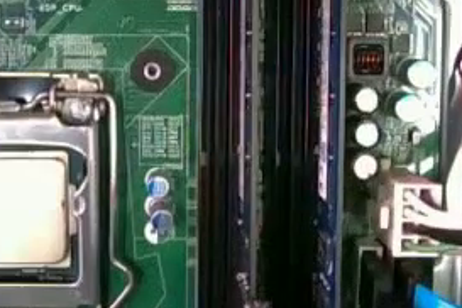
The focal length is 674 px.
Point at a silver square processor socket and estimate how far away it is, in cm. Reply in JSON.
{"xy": [9, 207], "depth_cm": 18.3}
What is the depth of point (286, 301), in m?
0.184
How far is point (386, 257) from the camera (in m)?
0.182
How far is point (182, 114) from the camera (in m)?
0.187
